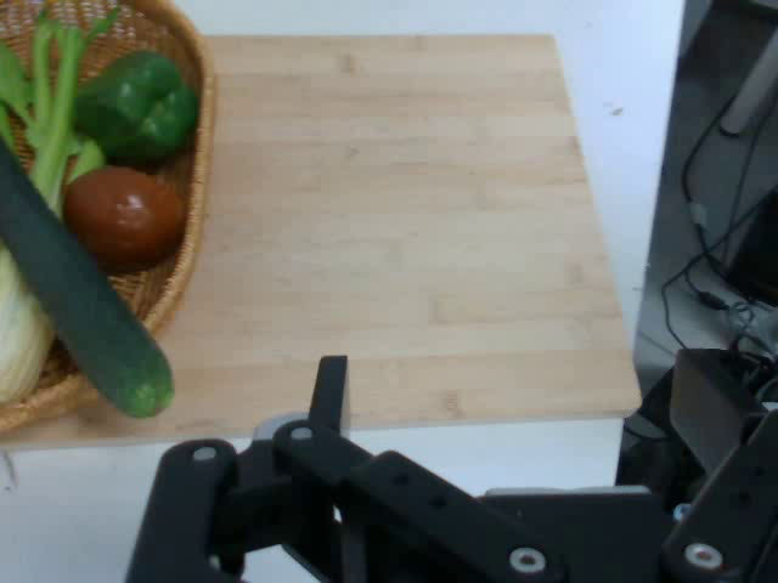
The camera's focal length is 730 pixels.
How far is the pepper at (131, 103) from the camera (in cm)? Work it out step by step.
Physical size ≈ 7.0 cm
Opposite edges: (105, 69), (170, 154)
Apparent size = √((170 − 105)² + (154 − 69)²) = 107 px
Depth = focal length × physical size / apparent size = 730 × 7.0 / 107 = 47.8 cm
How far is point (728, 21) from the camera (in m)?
2.01
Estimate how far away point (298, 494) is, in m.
0.13
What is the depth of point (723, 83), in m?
1.90
